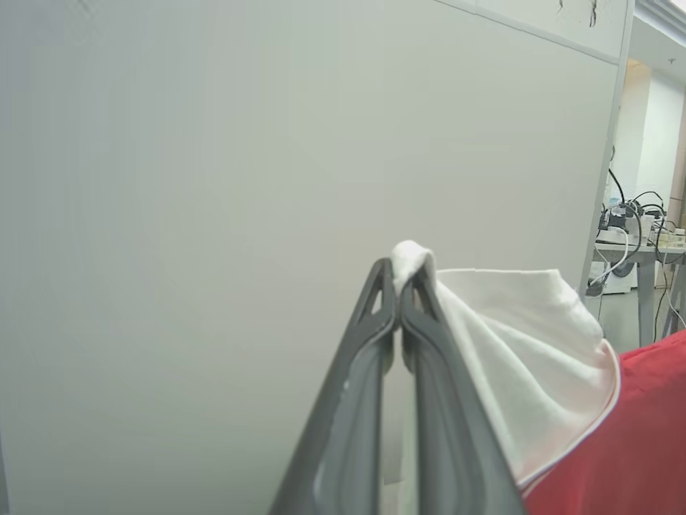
Question: Please determine how far apart the surface at 441,151 and the surface at 16,355 are. Use a full sentence.
Answer: Measured in 3D, the distance from the surface at 441,151 to the surface at 16,355 is 0.803 m.

Question: what depth is the surface at 395,233 at
Use a full sentence.
Answer: Measured from the camera, the surface at 395,233 is 0.675 m away.

Question: Please estimate how far the surface at 346,185 lies from the surface at 455,41. Use a full sentence.
Answer: The surface at 455,41 lies at a distance from the surface at 346,185 of about 0.356 m.

Question: If I'm looking through this camera, how far away is the surface at 455,41? Use a full sentence.
Answer: By my estimate, the surface at 455,41 is 0.638 m from the camera.

